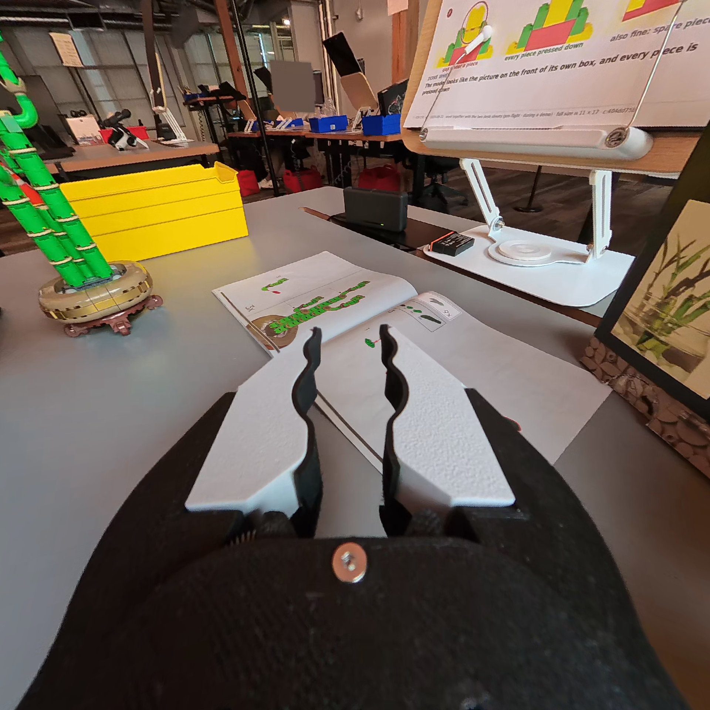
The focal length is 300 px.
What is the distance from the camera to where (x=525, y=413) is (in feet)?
0.669

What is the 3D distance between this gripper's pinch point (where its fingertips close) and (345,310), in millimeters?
156

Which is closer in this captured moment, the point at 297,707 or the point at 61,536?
the point at 297,707

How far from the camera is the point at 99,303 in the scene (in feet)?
0.953

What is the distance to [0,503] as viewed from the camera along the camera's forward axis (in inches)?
7.18

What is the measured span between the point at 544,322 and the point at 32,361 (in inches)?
19.68

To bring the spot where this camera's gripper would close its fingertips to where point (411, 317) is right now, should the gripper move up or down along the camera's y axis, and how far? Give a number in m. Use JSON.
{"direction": "up", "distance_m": 0.023}

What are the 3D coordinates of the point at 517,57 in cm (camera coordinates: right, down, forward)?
(14.3, -26.1, 26.2)

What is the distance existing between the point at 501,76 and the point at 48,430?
484mm

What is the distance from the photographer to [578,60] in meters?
0.228

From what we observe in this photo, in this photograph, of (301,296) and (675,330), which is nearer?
(675,330)

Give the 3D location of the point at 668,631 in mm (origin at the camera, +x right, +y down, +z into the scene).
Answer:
(125, 110, 119)

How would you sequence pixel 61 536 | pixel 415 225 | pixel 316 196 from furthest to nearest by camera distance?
pixel 316 196
pixel 415 225
pixel 61 536

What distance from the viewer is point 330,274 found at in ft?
1.306

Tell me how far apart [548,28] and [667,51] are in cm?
9.8

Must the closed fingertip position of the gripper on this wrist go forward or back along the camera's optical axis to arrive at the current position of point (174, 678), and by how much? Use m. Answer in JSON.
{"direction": "back", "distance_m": 0.114}

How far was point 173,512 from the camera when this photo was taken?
0.061 m

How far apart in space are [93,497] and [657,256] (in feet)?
1.194

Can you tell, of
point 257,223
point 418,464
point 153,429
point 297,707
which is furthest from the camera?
point 257,223

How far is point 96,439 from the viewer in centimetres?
21.5

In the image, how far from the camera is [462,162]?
1.146 ft

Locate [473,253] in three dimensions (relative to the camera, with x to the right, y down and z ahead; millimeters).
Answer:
(162, -139, 408)

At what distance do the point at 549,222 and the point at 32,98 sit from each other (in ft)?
24.078

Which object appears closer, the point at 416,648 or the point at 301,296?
the point at 416,648

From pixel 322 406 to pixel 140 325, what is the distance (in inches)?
10.05

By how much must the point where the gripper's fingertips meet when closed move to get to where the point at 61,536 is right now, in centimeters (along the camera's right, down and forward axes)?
(-16.1, 11.4, 1.2)

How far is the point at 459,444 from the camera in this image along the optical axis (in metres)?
0.076
